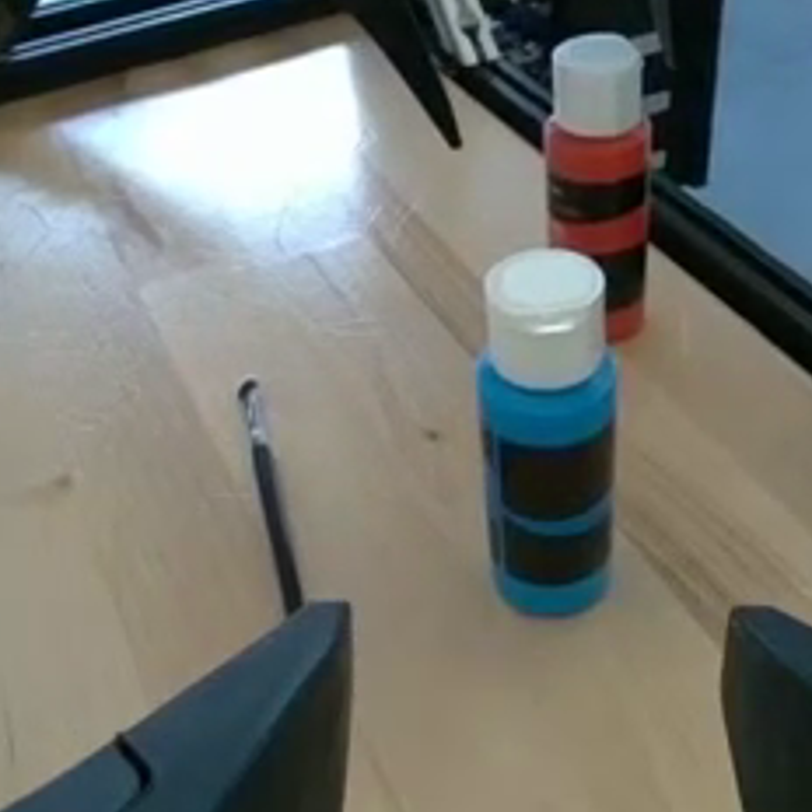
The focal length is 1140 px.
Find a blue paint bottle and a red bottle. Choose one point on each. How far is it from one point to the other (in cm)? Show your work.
Blue paint bottle: pixel (547, 362), depth: about 25.6 cm
Red bottle: pixel (603, 131), depth: about 34.7 cm
Gap across the image: about 8.3 cm
Depth gap = 34.7 - 25.6 = 9.1 cm
Total distance = sqrt(gap across the image^2 + depth gap^2) = sqrt(8.3^2 + 9.1^2) = 12.3 cm
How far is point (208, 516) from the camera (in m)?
0.352
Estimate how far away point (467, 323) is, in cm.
41.5
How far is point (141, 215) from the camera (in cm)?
49.2
